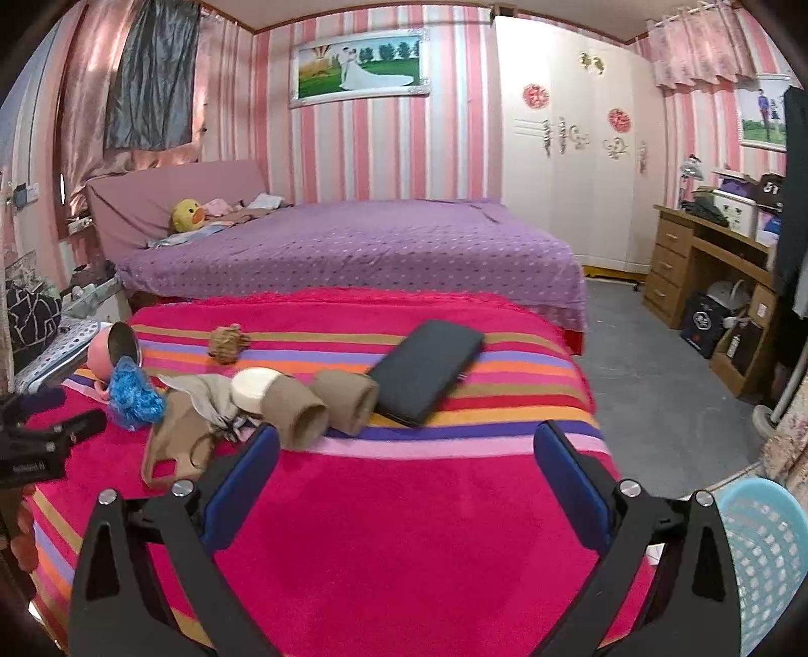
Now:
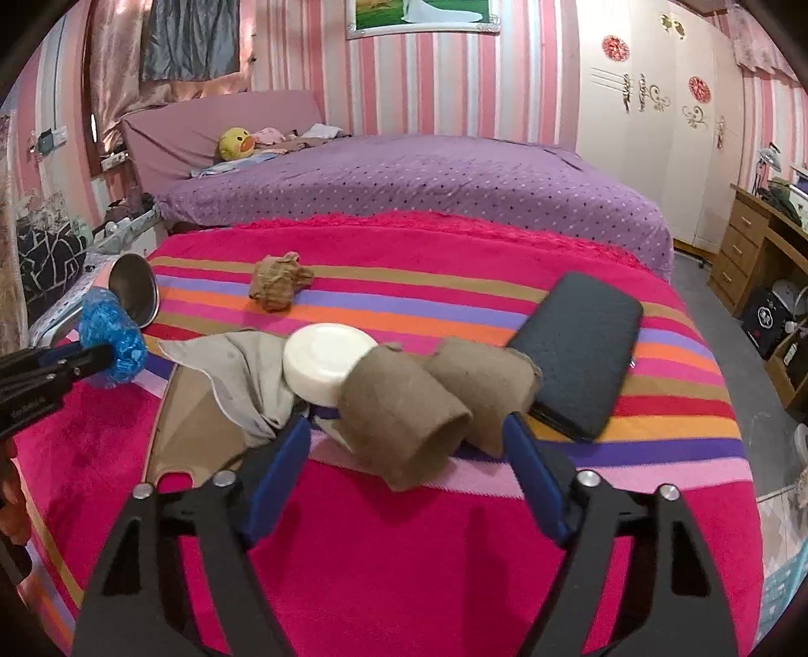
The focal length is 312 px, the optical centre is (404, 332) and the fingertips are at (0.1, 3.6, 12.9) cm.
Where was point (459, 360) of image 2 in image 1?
[327, 380]
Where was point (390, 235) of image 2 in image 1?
[304, 308]
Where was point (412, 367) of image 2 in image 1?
[296, 384]
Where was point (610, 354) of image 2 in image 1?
[441, 371]
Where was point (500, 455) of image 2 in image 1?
[353, 434]
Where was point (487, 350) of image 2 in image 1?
[345, 375]
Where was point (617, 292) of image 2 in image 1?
[465, 329]
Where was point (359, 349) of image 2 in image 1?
[274, 381]
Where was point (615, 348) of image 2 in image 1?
[447, 367]
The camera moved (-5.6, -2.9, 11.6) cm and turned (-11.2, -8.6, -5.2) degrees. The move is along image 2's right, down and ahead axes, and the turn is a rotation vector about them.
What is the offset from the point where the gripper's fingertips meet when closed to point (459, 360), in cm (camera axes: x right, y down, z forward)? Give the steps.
Match in image 1: (327, 380)
Lens distortion: too large to triangulate
Estimated depth ≈ 15.3 cm
Right of the camera = (x − centre x) × depth ÷ focal length = (459 − 404) × 15.3 ÷ 312 = 2.7 cm
Down from the camera = (y − centre y) × depth ÷ focal length = (360 − 332) × 15.3 ÷ 312 = 1.4 cm
Offset = (right, down, depth) − fingertips = (2.7, 1.4, 15.3) − (0.1, 3.6, 12.9) = (2.6, -2.2, 2.4) cm
Between the fingers? no
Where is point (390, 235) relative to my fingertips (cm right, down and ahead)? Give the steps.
Match in image 1: (304, 308)
Lens distortion: too large to triangulate
Estimated depth ≈ 29.9 cm
Right of the camera ≈ -1.5 cm
Down from the camera ≈ -9.6 cm
Offset = (right, down, depth) − fingertips = (-1.5, -9.6, 29.9) − (0.1, 3.6, 12.9) = (-1.6, -13.2, 17.0) cm
Between the fingers? no
